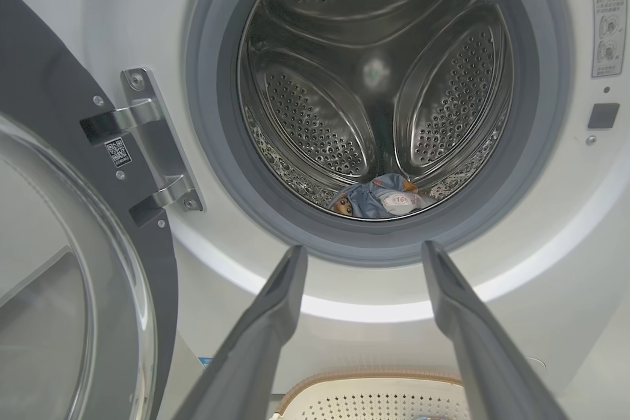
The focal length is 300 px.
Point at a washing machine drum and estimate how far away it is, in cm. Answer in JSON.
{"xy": [359, 83], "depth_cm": 56.3}
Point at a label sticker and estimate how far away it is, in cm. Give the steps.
Pixel: (608, 47)
Opposite edges: (594, 31), (625, 32)
Apparent span = √((625 − 594)² + (32 − 31)²) = 31 px
Real span ≈ 2.4 cm
Distance = focal length × real span ÷ apparent span = 300 × 2.4 ÷ 31 = 23.2 cm
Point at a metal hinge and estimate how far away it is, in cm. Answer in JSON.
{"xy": [143, 119], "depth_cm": 24.1}
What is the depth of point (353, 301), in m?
0.369
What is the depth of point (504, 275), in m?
0.352
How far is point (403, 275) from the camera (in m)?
0.356
